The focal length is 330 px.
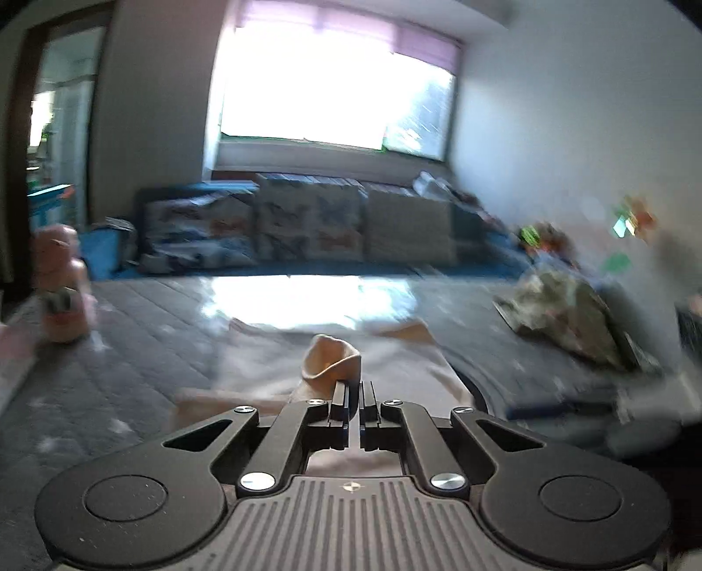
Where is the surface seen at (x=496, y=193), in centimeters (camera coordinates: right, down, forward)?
(110.5, -89.9, 225.4)

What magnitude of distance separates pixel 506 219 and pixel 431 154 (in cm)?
106.2

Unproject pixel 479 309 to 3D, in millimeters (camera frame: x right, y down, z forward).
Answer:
(240, 0, 595)

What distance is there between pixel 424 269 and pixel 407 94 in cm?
178.7

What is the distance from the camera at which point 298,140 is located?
2349mm

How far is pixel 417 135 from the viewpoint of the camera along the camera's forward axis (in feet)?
8.740

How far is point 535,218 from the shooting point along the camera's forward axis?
1.924m

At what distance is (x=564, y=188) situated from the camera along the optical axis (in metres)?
1.648

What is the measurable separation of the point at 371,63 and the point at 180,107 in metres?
1.687

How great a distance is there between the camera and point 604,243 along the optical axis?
1.414m

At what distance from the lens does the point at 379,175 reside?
259.4cm

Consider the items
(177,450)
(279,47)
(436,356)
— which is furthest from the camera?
(279,47)

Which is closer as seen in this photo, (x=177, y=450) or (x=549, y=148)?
(x=177, y=450)

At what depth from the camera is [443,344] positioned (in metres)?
0.462

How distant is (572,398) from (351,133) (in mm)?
2698

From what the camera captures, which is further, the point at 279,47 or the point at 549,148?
the point at 279,47

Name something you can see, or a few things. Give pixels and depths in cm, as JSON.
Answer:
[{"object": "crumpled camouflage-patterned cloth", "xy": [565, 307], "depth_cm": 50.9}]

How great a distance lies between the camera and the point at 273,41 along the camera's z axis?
6.283ft
